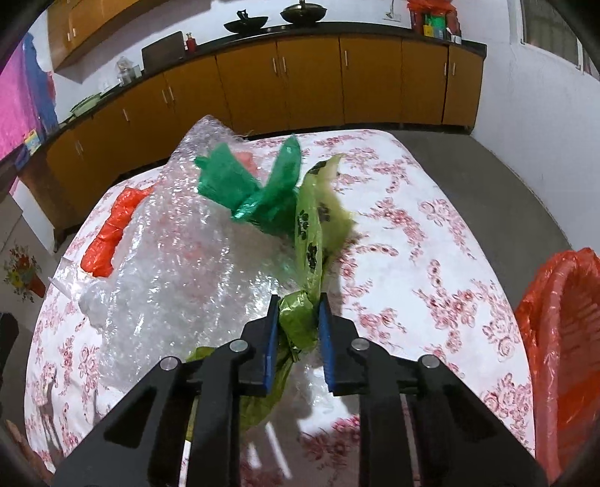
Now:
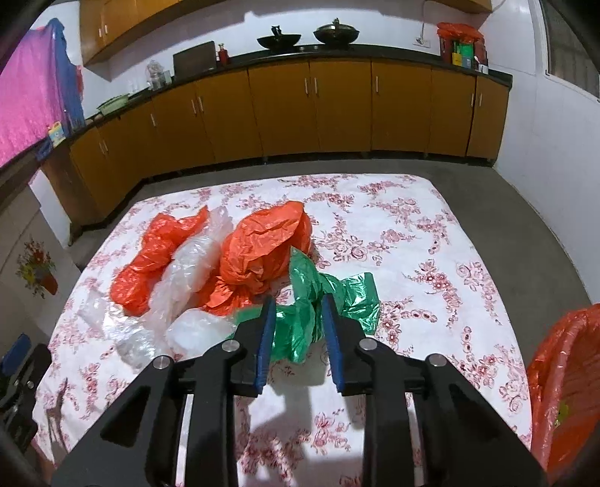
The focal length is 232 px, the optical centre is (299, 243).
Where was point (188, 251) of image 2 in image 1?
[147, 210]
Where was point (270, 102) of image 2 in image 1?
[239, 84]
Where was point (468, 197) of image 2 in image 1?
[445, 163]
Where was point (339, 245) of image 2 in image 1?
hidden
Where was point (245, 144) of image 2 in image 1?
hidden
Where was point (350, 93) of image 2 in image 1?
[319, 69]
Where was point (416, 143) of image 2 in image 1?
[390, 114]
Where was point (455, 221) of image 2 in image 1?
[417, 165]
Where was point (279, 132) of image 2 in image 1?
[251, 112]
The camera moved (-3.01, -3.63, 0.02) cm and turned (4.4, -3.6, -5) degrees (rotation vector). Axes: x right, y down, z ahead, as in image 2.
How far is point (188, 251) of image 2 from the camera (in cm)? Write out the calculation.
Same point in image 1: (147, 210)
Lens distortion: too large to triangulate
Depth by eye ≈ 17.9 cm
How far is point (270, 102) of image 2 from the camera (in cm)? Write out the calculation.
Same point in image 1: (239, 84)
Lens distortion: too large to triangulate
Depth by eye ≈ 124.2 cm
